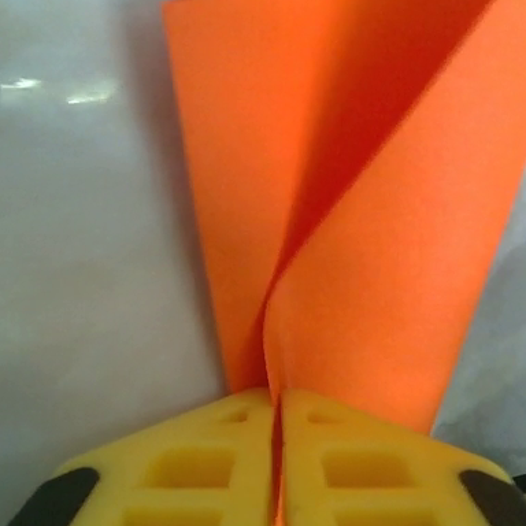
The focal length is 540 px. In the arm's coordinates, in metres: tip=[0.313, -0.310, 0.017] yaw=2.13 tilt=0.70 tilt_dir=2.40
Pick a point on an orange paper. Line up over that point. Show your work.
Orange paper: at (362, 99)
Spot straight below the gripper: (269, 406)
Error right in the picture ≈ 0.012 m
Error up in the picture ≈ 0.054 m
Picture right, in the arm's axes = (cos(yaw), sin(yaw)) = (cos(2.13), sin(2.13)) = (-0.531, 0.848)
Picture up, in the arm's axes = (-sin(yaw), cos(yaw)) = (-0.848, -0.531)
Move = error right × picture right + error up × picture up = 0.012 × (-0.531, 0.848) + 0.054 × (-0.848, -0.531) = (-0.052, -0.018) m
Goal = tip + move = (0.313, -0.310) + (-0.052, -0.018) = (0.261, -0.328) m
Length of the move = √((-0.052)² + (-0.018)²) = 0.055 m
Already lined up (within 0.02 m)? 0.055 ≥ 0.02, so no
